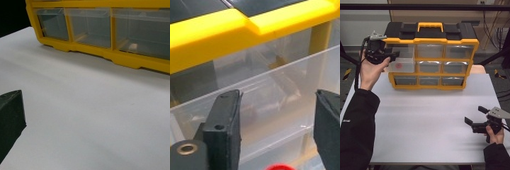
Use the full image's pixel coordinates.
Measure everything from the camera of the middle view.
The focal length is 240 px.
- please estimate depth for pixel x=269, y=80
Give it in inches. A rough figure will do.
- Roughly 5 inches.
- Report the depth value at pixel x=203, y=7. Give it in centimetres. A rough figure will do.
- Roughly 13 centimetres.
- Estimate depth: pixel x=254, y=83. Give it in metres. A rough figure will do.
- Roughly 0.13 metres.
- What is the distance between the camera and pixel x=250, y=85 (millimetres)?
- Roughly 129 millimetres.
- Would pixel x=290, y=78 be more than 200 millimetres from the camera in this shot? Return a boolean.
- False
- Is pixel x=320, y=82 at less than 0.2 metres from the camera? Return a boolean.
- True
